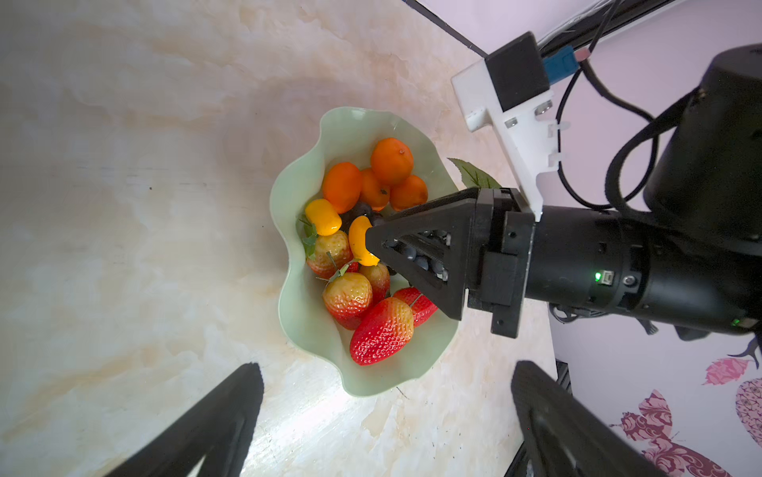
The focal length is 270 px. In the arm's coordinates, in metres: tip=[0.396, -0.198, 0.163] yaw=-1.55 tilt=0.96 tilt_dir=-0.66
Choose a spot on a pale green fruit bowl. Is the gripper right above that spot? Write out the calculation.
Pale green fruit bowl: at (301, 314)
Going straight down, the gripper lands at: (250, 333)
Gap right in the picture ≈ 0.018 m
Gap up in the picture ≈ 0.015 m
Picture right, in the arm's axes = (cos(yaw), sin(yaw)) = (cos(-1.55), sin(-1.55)) = (0.021, -1.000)
Picture up, in the arm's axes = (-sin(yaw), cos(yaw)) = (1.000, 0.021)
Move = gap right × picture right + gap up × picture up = 0.018 × (0.021, -1.000) + 0.015 × (1.000, 0.021) = (0.015, -0.018) m
New position = tip + move = (0.396, -0.198) + (0.015, -0.018) = (0.411, -0.216) m
Distance to move = √(0.015² + (-0.018)²) = 0.023 m
Lined up (within 0.02 m)? 0.023 ≥ 0.02, so no
